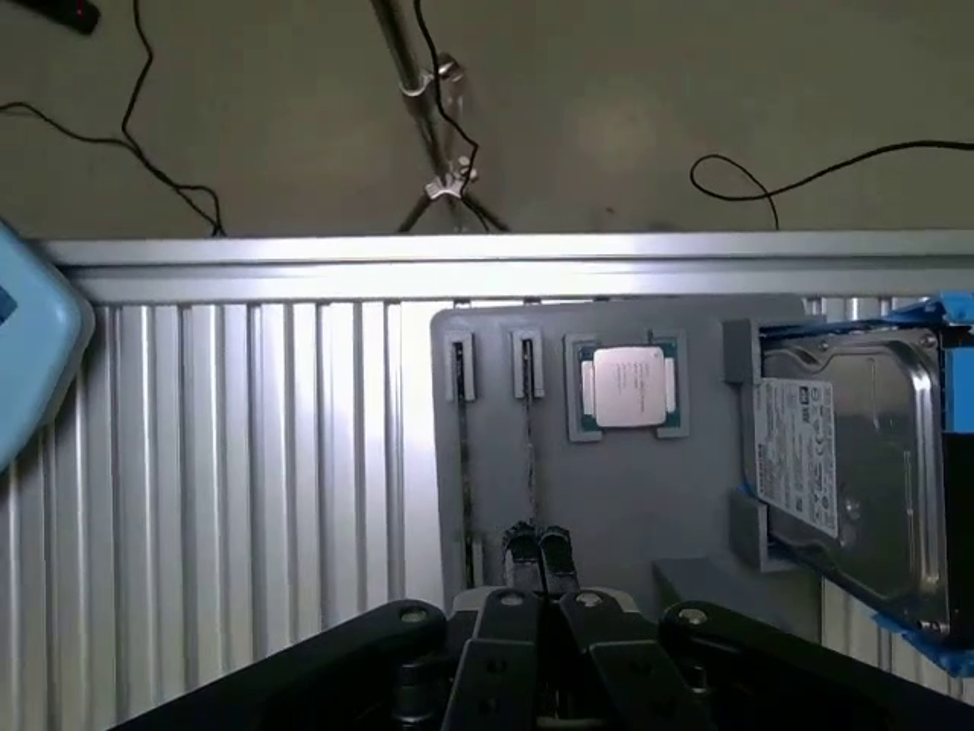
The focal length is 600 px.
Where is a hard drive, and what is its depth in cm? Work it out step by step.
Position in the image: (863, 475)
Edge pixels: (863, 331), (863, 600)
Apparent span = 600 - 331 = 269 px
True span ≈ 9.9 cm
Depth = focal length * true span / apparent span = 600 * 9.9 / 269 = 22.1 cm
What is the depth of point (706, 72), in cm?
121.4
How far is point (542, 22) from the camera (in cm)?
121.3
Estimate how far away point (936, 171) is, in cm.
120.2
